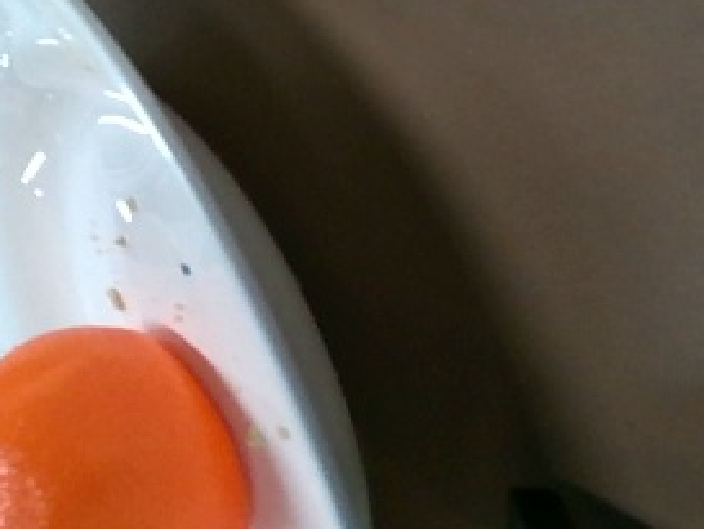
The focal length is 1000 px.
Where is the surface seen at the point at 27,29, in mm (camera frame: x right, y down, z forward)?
(-68, -49, 204)

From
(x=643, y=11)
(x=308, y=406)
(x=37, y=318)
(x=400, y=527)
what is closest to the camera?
(x=643, y=11)

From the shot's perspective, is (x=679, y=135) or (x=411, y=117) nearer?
(x=679, y=135)

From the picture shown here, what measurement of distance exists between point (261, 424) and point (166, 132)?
82mm

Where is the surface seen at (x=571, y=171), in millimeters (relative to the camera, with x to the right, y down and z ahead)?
(27, -12, 125)

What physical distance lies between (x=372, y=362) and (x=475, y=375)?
0.086ft

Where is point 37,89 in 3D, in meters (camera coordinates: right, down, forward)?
(-0.072, -0.040, 0.222)

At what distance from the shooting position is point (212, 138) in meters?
0.194

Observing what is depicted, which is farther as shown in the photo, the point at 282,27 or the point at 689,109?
the point at 282,27

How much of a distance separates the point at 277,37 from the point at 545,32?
0.058 meters

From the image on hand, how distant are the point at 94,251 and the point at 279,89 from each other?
97mm

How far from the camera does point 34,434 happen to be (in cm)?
19.9

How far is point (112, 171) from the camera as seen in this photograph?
221 millimetres

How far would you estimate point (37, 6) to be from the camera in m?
0.188

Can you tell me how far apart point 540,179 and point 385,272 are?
4.1cm

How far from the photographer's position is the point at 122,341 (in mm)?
217

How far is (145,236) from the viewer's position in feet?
0.707

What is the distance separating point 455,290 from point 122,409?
3.34 inches

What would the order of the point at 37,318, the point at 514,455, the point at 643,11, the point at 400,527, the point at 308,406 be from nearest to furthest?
the point at 643,11 < the point at 308,406 < the point at 514,455 < the point at 400,527 < the point at 37,318

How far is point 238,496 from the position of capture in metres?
0.211

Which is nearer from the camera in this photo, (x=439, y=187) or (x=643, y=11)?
(x=643, y=11)

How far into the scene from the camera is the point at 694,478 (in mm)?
128

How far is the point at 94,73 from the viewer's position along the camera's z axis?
20.1 cm
